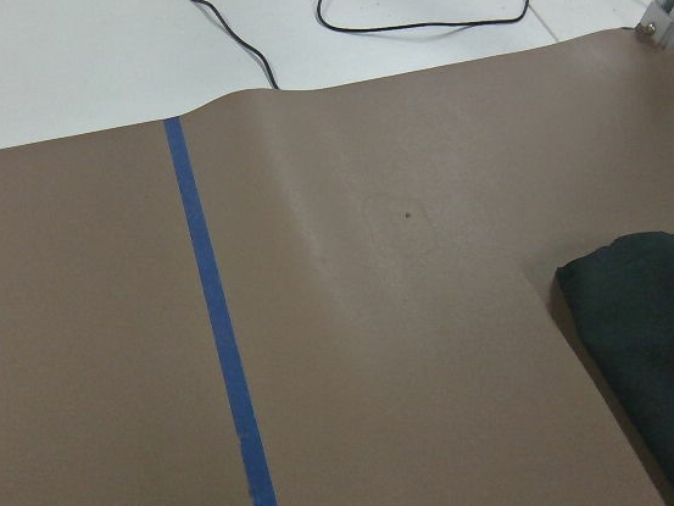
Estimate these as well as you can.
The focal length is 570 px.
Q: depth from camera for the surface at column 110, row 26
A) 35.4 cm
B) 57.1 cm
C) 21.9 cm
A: B
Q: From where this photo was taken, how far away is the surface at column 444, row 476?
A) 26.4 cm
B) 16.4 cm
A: A
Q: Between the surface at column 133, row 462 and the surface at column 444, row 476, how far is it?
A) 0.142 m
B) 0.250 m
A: A
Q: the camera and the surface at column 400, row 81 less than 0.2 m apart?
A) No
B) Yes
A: A
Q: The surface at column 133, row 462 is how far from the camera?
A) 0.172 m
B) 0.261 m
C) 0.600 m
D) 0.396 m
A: B
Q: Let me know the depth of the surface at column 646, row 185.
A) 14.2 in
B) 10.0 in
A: A
